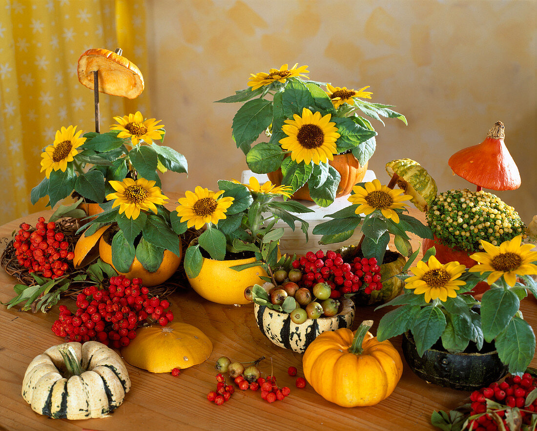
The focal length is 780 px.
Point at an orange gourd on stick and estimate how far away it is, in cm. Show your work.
Location: (487, 163)
Opposite edges: (453, 154), (519, 172)
Apparent size = √((519 - 453)² + (172 - 154)²) = 68 px
Actual size ≈ 9.8 cm
Depth = focal length · actual size / apparent size = 780 · 9.8 / 68 = 112.4 cm
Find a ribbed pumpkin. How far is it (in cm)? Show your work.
Location: (75, 381)
Opposite edges: (23, 386), (128, 376)
Apparent size = √((128 - 23)² + (386 - 376)²) = 105 px
Actual size ≈ 12.4 cm
Depth = focal length · actual size / apparent size = 780 · 12.4 / 105 = 92.1 cm
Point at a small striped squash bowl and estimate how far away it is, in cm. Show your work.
Location: (300, 331)
Opposite edges: (259, 329), (353, 319)
Apparent size = √((353 - 259)² + (329 - 319)²) = 95 px
Actual size ≈ 12.1 cm
Depth = focal length · actual size / apparent size = 780 · 12.1 / 95 = 99.3 cm
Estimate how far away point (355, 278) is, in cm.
101.7
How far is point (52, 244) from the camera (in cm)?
115.9
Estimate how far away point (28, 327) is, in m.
1.070
